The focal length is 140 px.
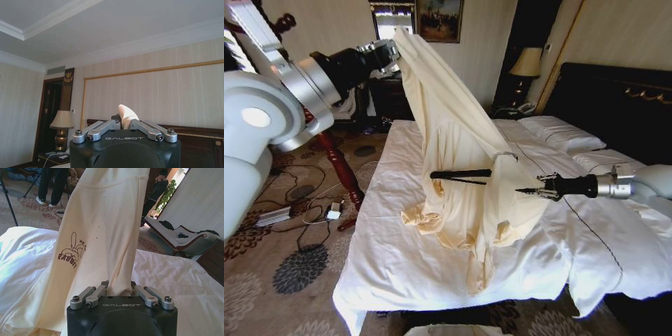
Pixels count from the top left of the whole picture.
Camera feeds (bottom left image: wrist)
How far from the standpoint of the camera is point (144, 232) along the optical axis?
13.099 feet

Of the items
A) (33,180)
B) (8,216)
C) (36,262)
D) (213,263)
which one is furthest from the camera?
(33,180)

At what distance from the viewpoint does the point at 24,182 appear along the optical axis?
3.092 metres

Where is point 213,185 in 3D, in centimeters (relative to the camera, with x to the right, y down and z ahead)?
(252.3, -165.8, 332.4)

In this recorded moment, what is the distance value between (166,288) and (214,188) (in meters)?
3.678

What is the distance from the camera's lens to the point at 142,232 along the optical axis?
3.916 metres

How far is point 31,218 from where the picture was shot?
2.071m

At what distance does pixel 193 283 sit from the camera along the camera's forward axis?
114.5cm

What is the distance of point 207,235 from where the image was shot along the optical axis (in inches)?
103.54

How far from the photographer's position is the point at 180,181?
13.766 ft

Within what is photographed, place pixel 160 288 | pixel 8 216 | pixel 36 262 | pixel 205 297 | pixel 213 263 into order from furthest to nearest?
pixel 213 263 → pixel 8 216 → pixel 205 297 → pixel 160 288 → pixel 36 262

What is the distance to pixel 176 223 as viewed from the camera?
4.062 meters

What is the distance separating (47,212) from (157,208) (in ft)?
15.084

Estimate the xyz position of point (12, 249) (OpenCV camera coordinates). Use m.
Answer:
(-0.469, -0.018, 0.647)

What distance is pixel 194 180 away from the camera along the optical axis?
3750mm

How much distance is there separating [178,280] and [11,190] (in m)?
3.053

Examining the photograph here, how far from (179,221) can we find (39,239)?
4110mm

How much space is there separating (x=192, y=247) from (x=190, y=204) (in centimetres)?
151.8

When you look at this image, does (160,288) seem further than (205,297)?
No

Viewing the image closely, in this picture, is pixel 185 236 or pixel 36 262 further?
pixel 185 236

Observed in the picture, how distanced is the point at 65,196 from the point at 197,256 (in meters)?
3.611

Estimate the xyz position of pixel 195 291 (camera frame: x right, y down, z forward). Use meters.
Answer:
(0.656, 0.300, 1.052)

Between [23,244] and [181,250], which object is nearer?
[23,244]
